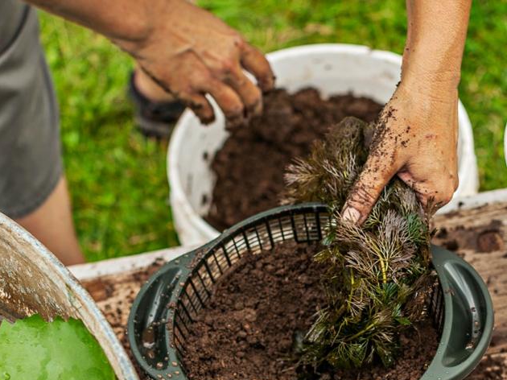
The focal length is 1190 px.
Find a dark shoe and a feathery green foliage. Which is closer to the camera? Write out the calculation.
Dark shoe: pixel (153, 113), depth: about 158.1 cm
Feathery green foliage: pixel (360, 258), depth: about 83.9 cm
Comparison: 83.9 < 158.1
Closer: feathery green foliage
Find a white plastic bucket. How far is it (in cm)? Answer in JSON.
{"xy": [290, 77], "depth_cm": 143.8}
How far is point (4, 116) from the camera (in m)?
1.24
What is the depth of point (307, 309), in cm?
91.8
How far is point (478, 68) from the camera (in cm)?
159.8
